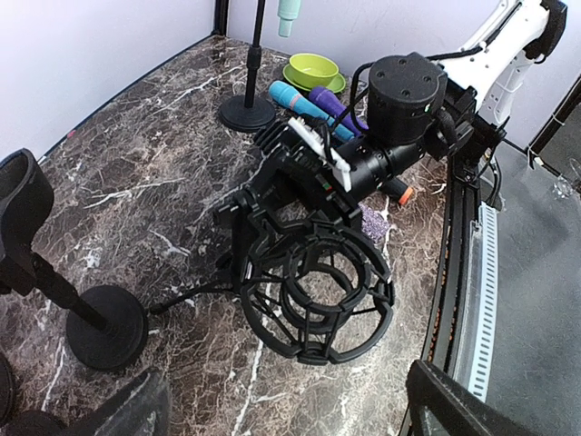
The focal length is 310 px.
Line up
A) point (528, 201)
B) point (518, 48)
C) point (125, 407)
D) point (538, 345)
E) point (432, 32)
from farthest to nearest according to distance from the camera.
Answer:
point (432, 32), point (528, 201), point (538, 345), point (518, 48), point (125, 407)

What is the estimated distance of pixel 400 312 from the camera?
397 millimetres

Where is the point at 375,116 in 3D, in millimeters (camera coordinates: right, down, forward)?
(75, -83, 238)

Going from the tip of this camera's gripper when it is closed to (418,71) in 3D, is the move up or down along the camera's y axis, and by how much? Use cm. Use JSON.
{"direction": "up", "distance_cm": 17.3}

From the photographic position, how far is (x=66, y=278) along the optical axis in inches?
13.71

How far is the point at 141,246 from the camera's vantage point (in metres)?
0.396

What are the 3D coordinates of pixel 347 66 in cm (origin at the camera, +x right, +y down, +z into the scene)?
(18.5, -43.7, 81.0)

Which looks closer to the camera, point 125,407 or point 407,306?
point 125,407

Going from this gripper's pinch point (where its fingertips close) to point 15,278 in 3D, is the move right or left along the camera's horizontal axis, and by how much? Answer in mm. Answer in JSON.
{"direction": "left", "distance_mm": 169}

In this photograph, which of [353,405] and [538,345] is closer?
[353,405]

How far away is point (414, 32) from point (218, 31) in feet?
1.915

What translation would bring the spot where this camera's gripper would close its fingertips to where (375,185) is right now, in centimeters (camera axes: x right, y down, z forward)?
(8.4, -8.5, 18.9)

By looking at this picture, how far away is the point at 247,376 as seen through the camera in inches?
12.80

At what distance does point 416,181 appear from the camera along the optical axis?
0.551m

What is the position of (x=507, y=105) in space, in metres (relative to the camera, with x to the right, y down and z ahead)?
(0.403, -0.203, 0.432)

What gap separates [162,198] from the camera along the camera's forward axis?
44.6 centimetres

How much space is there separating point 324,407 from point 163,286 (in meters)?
0.246

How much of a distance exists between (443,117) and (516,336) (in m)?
0.391

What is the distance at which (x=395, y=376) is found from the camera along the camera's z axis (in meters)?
0.343

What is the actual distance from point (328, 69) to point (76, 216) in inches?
23.71

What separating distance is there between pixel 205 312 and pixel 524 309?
1.719ft

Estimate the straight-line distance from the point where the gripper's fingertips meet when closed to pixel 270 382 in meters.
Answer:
0.268

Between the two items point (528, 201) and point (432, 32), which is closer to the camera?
point (528, 201)

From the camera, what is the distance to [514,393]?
331 mm

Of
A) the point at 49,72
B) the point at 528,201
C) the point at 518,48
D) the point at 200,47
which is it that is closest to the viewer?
the point at 518,48

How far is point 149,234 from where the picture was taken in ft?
1.339

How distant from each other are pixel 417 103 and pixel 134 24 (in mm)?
646
